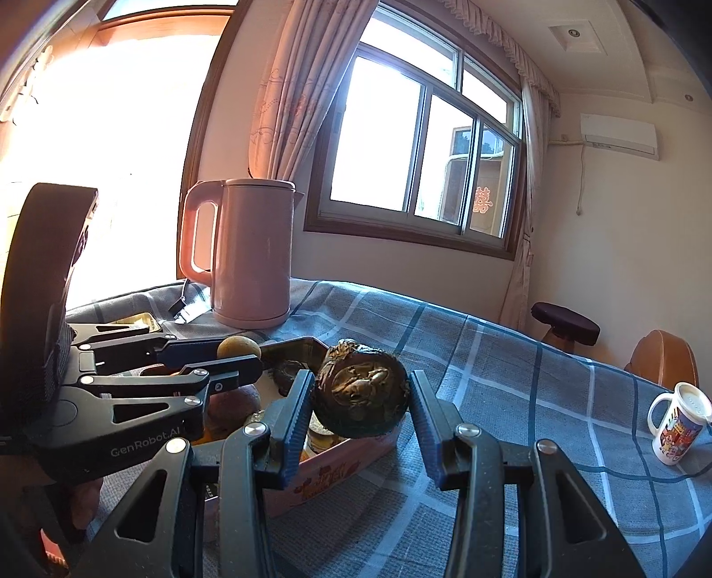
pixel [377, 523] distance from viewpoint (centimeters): 14.6
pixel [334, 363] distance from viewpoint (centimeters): 11.5
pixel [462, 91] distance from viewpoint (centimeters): 134.8
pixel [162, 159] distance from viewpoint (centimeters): 75.4
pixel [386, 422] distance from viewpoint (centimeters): 10.3
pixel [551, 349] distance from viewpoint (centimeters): 34.7
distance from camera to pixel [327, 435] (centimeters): 19.4
